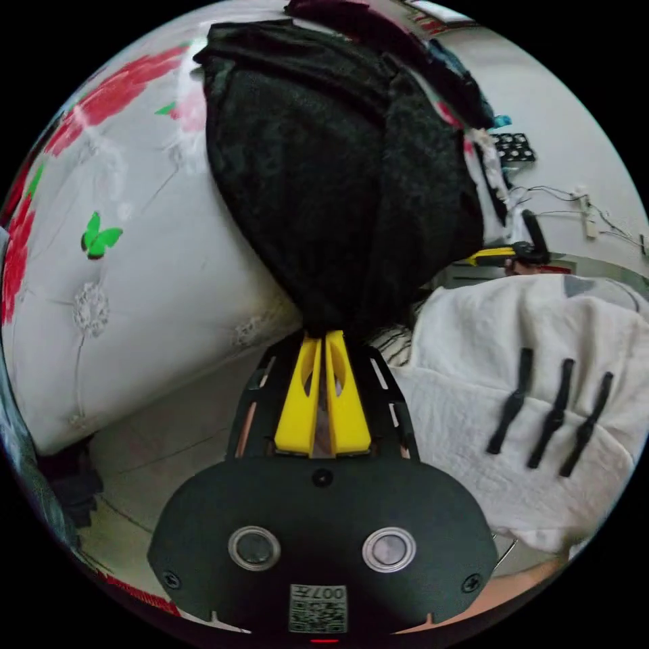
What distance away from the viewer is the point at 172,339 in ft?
0.332

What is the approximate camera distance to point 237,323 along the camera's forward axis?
0.127 m

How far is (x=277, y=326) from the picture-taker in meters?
0.149

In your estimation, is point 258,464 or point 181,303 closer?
point 258,464

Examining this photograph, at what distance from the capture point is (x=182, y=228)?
0.290ft

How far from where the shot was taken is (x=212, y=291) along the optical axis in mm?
109

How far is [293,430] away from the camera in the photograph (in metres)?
0.064

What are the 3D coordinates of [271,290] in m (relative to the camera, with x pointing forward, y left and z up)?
(0.132, 0.040, 0.029)

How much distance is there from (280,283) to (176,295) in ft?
0.237

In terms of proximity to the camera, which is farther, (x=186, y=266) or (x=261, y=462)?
(x=186, y=266)

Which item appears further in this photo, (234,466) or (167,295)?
(167,295)

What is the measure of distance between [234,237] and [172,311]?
0.205ft

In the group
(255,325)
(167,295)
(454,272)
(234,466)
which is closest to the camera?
(234,466)

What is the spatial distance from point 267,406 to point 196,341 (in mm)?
82

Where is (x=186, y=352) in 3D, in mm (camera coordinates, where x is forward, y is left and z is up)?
(111, 98, -16)

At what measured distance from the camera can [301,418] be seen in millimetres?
68

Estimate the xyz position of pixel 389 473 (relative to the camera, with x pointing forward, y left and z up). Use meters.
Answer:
(0.046, -0.019, -0.043)

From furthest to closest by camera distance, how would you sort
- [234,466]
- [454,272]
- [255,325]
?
[454,272] > [255,325] > [234,466]

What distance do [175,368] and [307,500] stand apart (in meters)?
0.126

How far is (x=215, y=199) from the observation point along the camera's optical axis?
94 mm

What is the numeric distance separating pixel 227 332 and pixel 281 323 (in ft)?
0.141

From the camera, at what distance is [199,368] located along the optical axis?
12.6 cm

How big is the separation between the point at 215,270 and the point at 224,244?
1.8 cm
